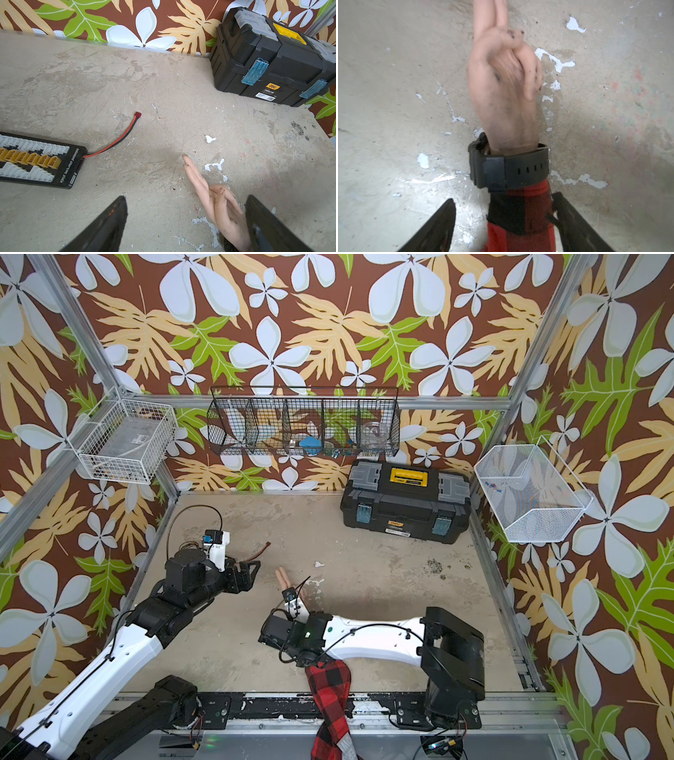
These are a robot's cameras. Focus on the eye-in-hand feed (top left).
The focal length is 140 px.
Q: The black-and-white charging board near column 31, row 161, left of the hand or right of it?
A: Left.
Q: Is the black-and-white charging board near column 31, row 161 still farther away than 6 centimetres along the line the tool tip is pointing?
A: Yes.
